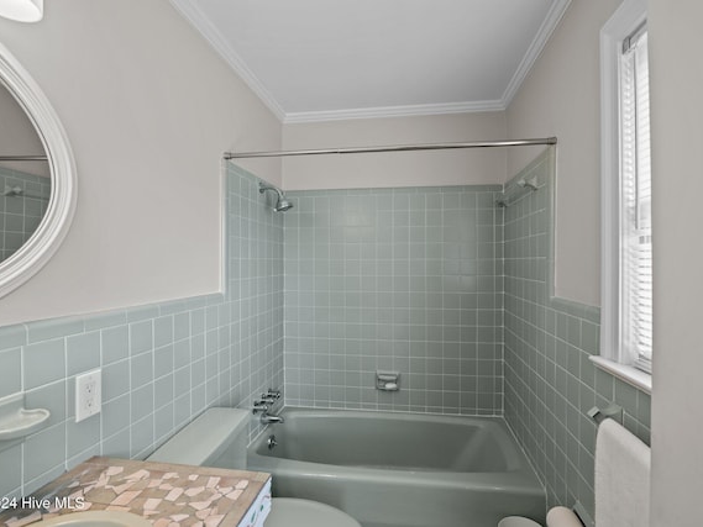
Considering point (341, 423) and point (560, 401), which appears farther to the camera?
point (341, 423)

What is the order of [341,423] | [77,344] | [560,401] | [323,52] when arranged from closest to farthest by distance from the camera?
1. [77,344]
2. [560,401]
3. [323,52]
4. [341,423]

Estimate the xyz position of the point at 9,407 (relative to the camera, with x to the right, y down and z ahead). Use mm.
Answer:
(-769, 326, 800)

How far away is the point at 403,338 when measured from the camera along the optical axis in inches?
96.7

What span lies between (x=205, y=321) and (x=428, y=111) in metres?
1.99

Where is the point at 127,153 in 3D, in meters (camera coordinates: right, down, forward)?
(-0.74, -0.36, 1.16)

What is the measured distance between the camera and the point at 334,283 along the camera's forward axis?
256cm

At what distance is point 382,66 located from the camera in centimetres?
190

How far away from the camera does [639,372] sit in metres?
0.94

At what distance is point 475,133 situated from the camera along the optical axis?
2369 mm

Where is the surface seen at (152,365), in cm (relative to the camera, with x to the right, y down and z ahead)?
(-71, 37, 125)

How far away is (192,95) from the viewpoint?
1.50 m

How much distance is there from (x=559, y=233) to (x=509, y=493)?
1208 mm

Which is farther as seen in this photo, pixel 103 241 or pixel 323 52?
pixel 323 52

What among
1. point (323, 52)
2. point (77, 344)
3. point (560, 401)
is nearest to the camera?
point (77, 344)

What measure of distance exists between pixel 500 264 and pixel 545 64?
4.02 ft

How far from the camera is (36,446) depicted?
2.84 feet

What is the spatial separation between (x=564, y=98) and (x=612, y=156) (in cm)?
48

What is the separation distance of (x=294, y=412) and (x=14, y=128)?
2.18 meters

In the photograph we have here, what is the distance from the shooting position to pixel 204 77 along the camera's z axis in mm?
1593

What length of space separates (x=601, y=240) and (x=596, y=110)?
1.48 ft

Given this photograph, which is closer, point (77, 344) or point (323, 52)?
point (77, 344)

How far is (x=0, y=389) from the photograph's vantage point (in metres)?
0.79
